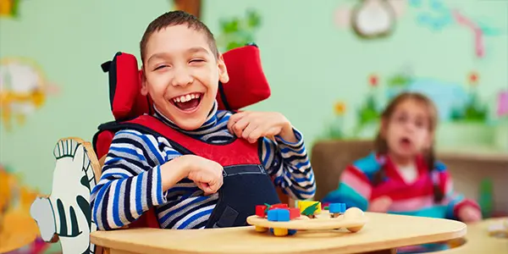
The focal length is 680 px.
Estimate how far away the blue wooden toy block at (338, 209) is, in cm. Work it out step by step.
Edge pixels: (328, 208), (346, 208)
Real size ~ 2.9 cm
Apparent size = 346 - 328 = 18 px
Depth = focal length * real size / apparent size = 680 * 2.9 / 18 = 109.6 cm
